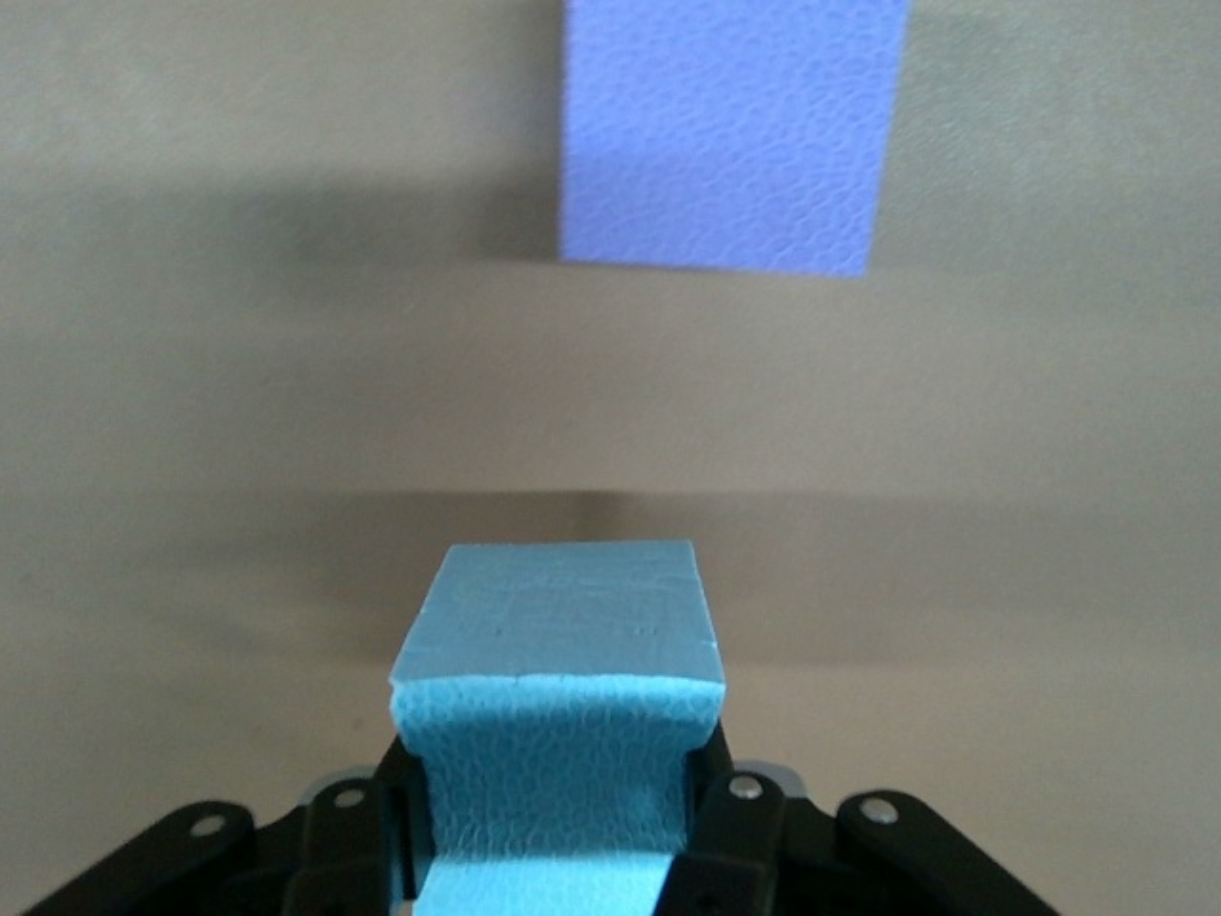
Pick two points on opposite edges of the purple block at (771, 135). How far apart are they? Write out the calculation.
True size ≈ 5.5 cm
Edge pixels: (564, 130), (886, 138)
Size in the image = √((886 - 564)² + (138 - 130)²) = 322 px
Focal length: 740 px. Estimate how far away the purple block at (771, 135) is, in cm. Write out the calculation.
Distance = focal length × true size / size in the image = 740 × 5.5 / 322 = 12.6 cm
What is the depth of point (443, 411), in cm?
20.3
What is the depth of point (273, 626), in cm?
22.9
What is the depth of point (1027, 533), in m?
0.21
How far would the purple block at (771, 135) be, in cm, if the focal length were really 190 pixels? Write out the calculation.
Distance = focal length × true size / size in the image = 190 × 5.5 / 322 = 3.2 cm
